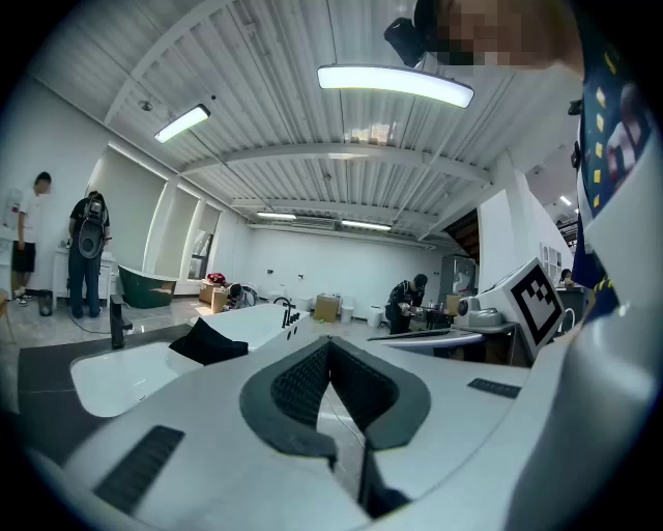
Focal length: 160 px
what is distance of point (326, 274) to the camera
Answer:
16.5 feet.
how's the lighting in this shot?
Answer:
bright, from overhead lights
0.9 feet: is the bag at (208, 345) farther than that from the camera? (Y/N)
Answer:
Y.
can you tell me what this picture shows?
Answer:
a fisheye view past a dark gripper into a big white room with sinks, bathtubs, boxes and a few people standing around.
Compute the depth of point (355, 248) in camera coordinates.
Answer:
16.4 feet.
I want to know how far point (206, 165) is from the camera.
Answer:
7.2 feet.
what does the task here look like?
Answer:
maybe handling the black cloth by the sink, but it's not clear
